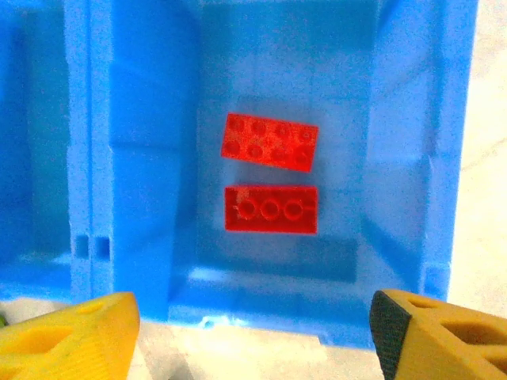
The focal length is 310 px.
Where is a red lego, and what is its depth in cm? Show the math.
Position in the image: (259, 140)
Opposite edges: (225, 133), (314, 149)
Span in the image = √((314 − 225)² + (149 − 133)²) = 90 px
Real span ≈ 6.2 cm
Distance from the camera = focal length × real span / span in the image = 310 × 6.2 / 90 = 21.4 cm
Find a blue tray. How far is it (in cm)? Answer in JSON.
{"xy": [120, 90], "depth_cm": 14.2}
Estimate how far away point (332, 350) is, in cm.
24.4
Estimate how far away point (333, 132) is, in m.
0.225
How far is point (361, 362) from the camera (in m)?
0.241
